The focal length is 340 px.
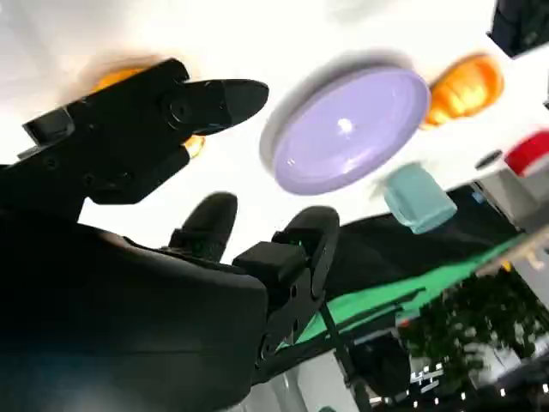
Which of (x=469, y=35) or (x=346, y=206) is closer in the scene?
(x=469, y=35)

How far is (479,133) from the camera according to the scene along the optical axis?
55.2 cm

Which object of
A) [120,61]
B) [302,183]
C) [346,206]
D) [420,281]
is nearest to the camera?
[120,61]

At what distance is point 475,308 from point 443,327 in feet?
1.341

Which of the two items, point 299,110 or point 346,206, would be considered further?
point 346,206

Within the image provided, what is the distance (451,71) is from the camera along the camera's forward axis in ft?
1.240

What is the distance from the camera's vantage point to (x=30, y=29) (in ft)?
0.624

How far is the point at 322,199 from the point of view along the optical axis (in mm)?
523

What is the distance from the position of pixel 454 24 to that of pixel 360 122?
0.420ft

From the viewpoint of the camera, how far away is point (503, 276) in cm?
356.6

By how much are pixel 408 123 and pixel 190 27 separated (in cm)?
28.9

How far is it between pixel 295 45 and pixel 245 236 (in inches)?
11.70

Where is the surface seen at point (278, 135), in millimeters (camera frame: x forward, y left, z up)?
(350, -3, 77)

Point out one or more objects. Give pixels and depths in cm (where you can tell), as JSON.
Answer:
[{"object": "roll", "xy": [194, 145]}, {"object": "plate", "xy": [347, 129], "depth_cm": 39.3}]

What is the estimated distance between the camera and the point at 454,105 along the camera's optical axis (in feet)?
1.253

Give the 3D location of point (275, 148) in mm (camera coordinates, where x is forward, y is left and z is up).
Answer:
(335, -1, 61)

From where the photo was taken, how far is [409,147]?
1.629 feet

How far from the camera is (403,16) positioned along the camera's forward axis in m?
0.292
